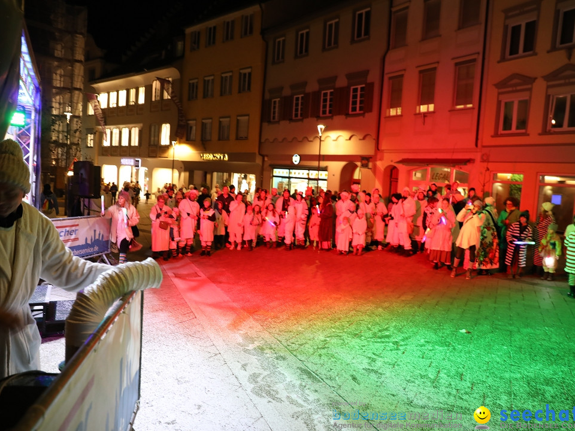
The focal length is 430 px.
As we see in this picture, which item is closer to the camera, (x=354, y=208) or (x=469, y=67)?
(x=354, y=208)

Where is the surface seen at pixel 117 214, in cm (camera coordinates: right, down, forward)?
(-418, -4, 1053)

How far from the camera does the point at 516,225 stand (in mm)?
10929

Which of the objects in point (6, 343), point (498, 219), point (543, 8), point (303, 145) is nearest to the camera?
point (6, 343)

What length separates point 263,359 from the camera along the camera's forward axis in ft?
18.5

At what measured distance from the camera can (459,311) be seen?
26.1 feet

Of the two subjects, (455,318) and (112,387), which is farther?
(455,318)

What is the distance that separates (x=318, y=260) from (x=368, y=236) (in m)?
2.74

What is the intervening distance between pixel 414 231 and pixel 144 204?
2362cm

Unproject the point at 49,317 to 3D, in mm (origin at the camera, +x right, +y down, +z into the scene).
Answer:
(-3496, 1499, 6300)

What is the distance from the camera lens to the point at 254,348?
6.00m

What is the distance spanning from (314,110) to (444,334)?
1918cm

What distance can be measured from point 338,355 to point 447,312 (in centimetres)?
310

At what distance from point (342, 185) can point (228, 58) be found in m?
14.2

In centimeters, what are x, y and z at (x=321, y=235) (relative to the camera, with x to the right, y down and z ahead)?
(114, 68, 1447)

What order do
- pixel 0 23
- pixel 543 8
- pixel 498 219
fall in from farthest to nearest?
pixel 543 8 > pixel 498 219 > pixel 0 23

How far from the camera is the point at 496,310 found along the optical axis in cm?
805

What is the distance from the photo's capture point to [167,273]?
34.7 ft

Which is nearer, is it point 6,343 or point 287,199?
point 6,343

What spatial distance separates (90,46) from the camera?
4750cm

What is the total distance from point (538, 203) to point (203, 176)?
23973 millimetres

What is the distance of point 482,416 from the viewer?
4.30m

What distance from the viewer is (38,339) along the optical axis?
2.65 metres
